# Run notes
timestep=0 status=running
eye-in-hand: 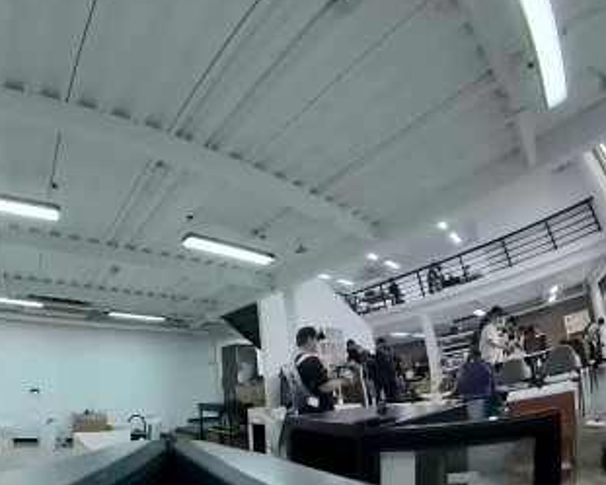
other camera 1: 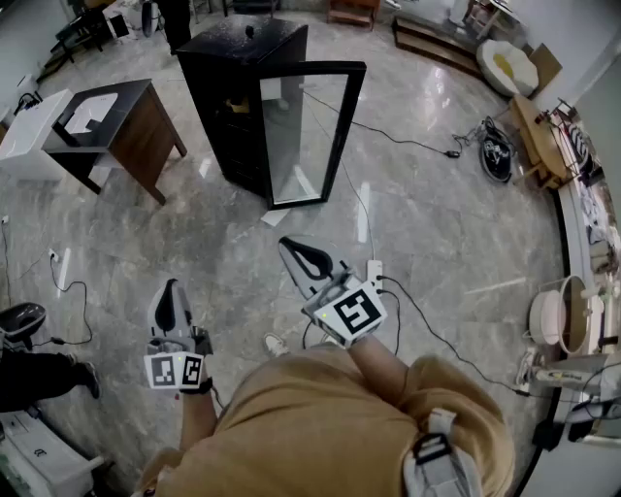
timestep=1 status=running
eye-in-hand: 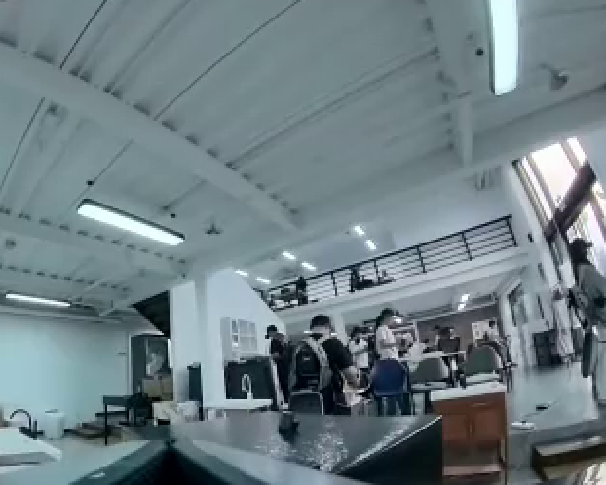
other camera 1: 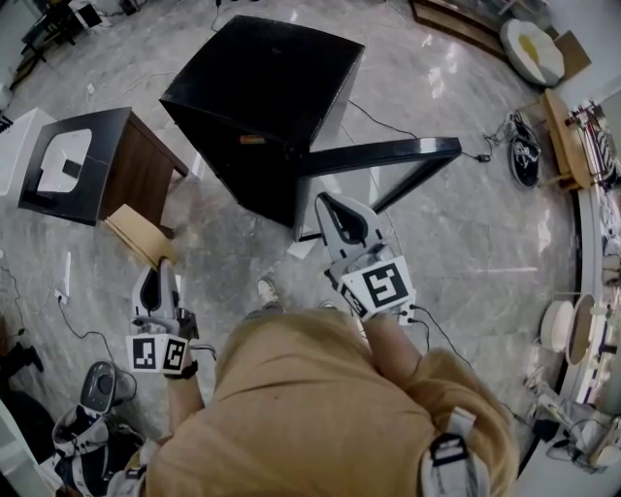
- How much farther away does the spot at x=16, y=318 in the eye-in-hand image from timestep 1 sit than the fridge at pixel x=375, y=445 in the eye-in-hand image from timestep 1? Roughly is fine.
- Around 3.0 m deeper.
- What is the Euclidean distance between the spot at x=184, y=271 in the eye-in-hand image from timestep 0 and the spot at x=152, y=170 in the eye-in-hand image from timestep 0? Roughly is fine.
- 2.0 m
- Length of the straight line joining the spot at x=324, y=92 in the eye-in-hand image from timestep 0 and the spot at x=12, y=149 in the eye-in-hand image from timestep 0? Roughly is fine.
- I get 2.4 m.
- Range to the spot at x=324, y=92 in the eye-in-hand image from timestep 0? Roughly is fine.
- 2.2 m, roughly.
